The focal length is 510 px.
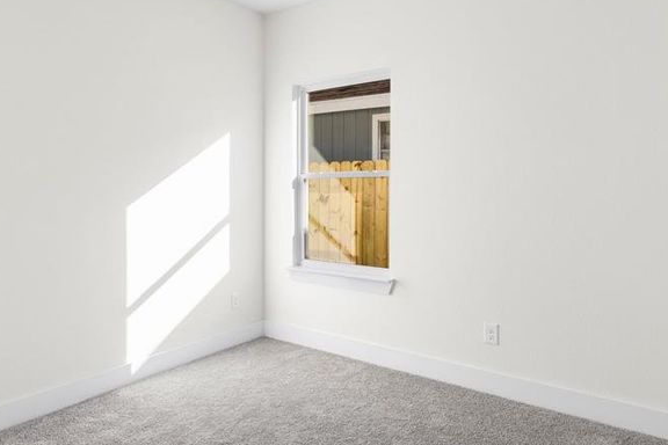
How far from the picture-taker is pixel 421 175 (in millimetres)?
3369

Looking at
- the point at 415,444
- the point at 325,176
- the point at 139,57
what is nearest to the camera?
the point at 415,444

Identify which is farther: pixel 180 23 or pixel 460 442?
pixel 180 23

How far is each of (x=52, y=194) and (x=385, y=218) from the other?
2.14 m

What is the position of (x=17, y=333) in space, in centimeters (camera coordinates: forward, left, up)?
(259, 165, -57)

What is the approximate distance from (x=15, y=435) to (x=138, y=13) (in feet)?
8.13

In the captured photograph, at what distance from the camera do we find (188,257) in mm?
3529

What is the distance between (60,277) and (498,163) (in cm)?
259

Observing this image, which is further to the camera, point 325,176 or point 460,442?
point 325,176

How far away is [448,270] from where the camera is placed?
3.29 m

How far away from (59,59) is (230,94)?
1.34m

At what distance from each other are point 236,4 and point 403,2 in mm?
1324

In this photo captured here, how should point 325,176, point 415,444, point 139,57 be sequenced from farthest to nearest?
1. point 325,176
2. point 139,57
3. point 415,444

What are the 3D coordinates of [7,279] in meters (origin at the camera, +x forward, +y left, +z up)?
(2.53, 1.68, -0.29)

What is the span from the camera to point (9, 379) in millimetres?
2566

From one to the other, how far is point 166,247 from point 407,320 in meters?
1.69

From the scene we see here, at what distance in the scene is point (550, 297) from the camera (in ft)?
9.61

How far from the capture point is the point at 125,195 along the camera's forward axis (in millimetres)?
3080

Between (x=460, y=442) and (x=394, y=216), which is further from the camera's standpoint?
(x=394, y=216)

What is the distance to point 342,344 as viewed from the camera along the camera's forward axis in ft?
12.4

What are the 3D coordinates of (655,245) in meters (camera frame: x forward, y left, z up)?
(2.62, -1.57, -0.10)

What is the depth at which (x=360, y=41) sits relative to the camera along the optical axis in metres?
3.56

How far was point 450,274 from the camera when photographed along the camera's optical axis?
3277mm
